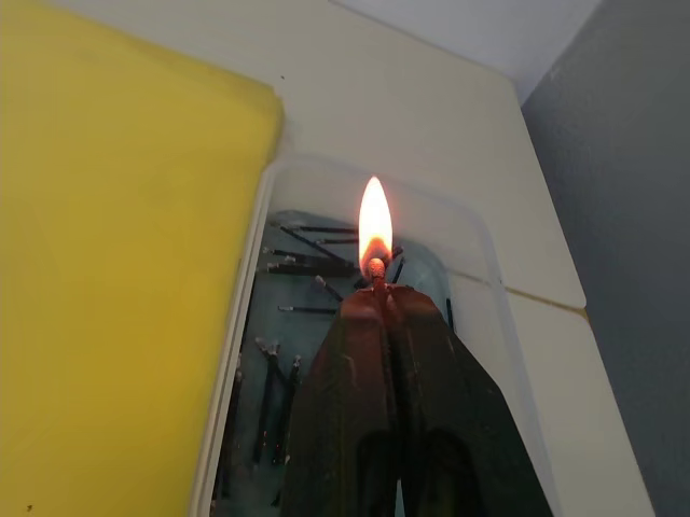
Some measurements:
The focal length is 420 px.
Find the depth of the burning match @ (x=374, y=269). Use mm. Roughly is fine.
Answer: 109 mm
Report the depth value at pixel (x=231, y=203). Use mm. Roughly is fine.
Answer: 254 mm
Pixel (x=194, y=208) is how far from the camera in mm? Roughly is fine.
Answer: 243 mm
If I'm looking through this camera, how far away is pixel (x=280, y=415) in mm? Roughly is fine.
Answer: 190 mm
